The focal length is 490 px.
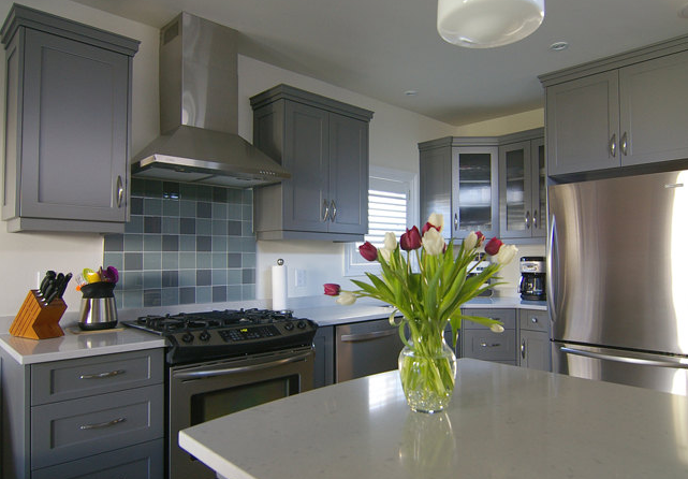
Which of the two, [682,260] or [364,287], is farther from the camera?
[682,260]

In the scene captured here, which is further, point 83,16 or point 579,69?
point 579,69

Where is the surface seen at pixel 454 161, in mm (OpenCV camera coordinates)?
(984, -693, 4333)

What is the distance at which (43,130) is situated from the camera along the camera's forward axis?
2.20 meters

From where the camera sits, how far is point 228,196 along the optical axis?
124 inches

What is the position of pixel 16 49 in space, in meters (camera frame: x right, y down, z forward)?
(-1.46, -0.85, 2.19)

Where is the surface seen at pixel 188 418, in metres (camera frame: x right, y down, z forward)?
(-0.70, 0.80, 2.20)

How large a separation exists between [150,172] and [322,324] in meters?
1.27

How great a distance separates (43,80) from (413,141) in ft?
10.0

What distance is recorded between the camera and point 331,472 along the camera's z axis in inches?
35.3

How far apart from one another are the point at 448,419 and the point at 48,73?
2.23m

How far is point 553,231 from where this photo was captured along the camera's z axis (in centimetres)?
322

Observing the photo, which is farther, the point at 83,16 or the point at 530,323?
the point at 530,323

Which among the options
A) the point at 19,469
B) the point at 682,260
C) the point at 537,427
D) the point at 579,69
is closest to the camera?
the point at 537,427

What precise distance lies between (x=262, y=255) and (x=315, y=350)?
0.86 metres

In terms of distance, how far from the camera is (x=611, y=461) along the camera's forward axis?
0.94 meters

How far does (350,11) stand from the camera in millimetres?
2630

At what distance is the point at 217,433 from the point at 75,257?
6.11 feet

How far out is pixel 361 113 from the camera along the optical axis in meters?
3.55

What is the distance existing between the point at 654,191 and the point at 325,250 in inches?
85.3

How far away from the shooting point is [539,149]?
4.00 meters

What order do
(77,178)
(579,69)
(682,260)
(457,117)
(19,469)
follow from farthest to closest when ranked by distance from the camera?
(457,117)
(579,69)
(682,260)
(77,178)
(19,469)

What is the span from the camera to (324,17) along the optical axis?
2.71 meters
